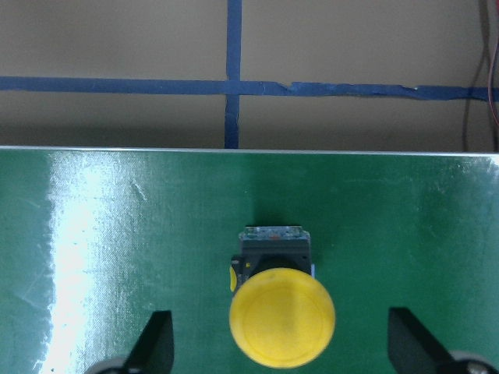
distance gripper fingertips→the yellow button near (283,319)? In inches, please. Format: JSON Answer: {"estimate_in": 0.6}
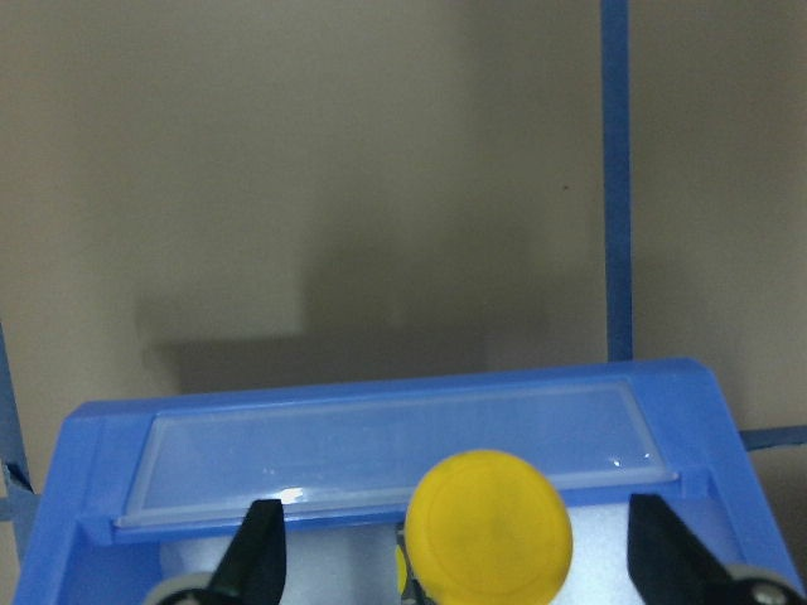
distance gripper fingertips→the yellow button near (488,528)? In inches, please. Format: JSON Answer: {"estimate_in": 1.2}
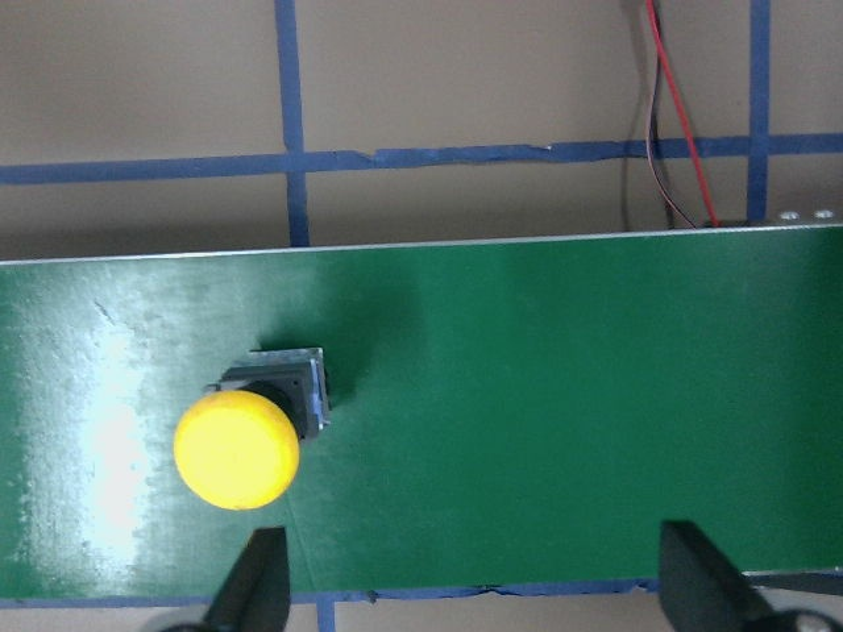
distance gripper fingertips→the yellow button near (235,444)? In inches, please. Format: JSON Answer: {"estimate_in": 3.4}
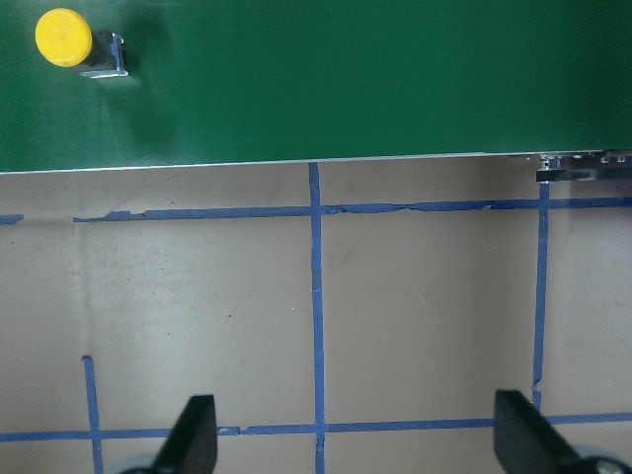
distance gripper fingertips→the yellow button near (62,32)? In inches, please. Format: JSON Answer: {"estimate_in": 13.1}
